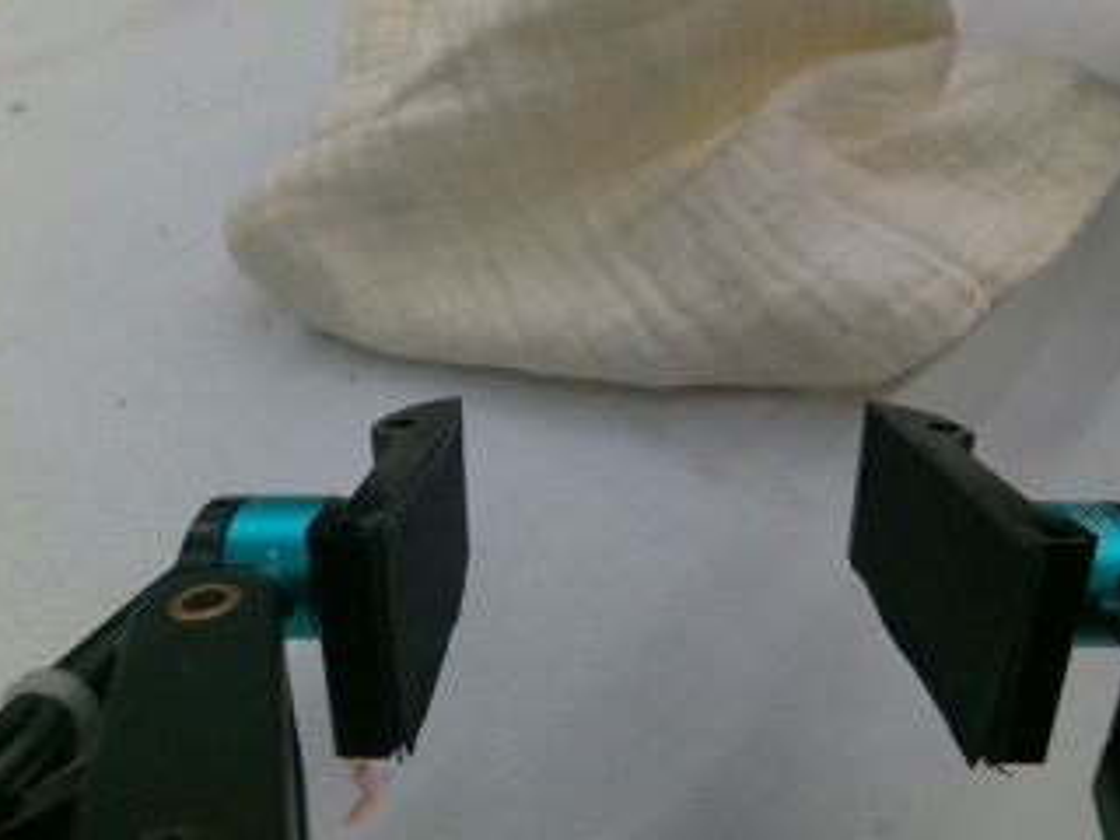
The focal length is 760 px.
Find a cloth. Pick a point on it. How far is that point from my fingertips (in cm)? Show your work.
Where the fingertips would meet: pixel (653, 470), depth ≈ 11.4 cm
Cloth: pixel (621, 190), depth ≈ 18.5 cm
Forward = object depth - fingertip depth = 18.5 - 11.4 = 7.1 cm
Right of the fingertips ≈ -0.2 cm
Down from the fingertips ≈ -6.3 cm
Total distance = √(forward² + right² + down²) = √(7.1² + (-0.2)² + (-6.3)²) = 9.5 cm
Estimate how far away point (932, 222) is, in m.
0.181
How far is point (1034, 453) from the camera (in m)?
0.173
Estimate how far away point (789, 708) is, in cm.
13.8
